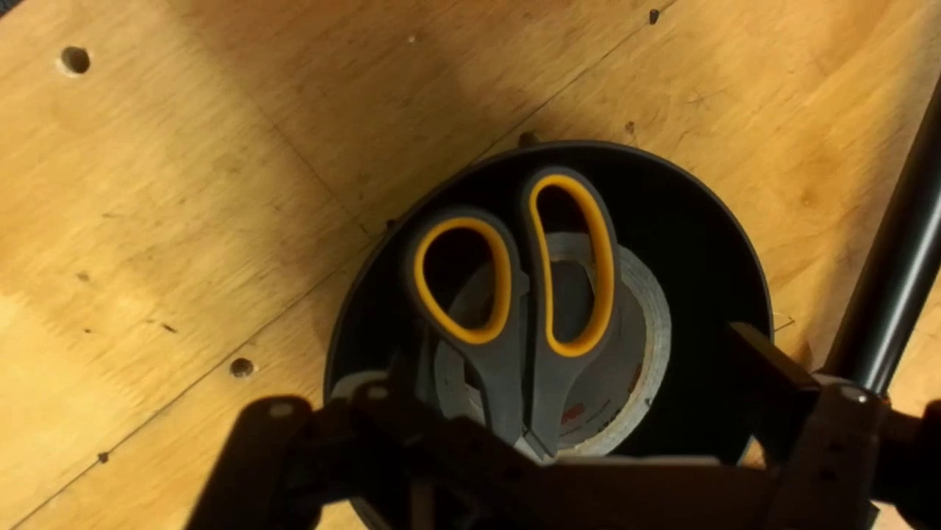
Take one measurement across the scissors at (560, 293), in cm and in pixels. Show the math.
Real size ≈ 6.4 cm
Endpoints: (461, 355), (615, 259)
Apparent size = √((615 - 461)² + (355 - 259)²) = 181 px
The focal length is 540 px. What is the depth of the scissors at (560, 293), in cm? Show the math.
Depth = focal length · real size / apparent size = 540 · 6.4 / 181 = 19.1 cm
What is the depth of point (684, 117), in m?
0.25
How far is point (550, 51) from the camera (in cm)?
23.2
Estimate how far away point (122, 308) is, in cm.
22.1
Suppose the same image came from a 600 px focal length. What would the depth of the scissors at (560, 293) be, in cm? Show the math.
Depth = focal length · real size / apparent size = 600 · 6.4 / 181 = 21.2 cm
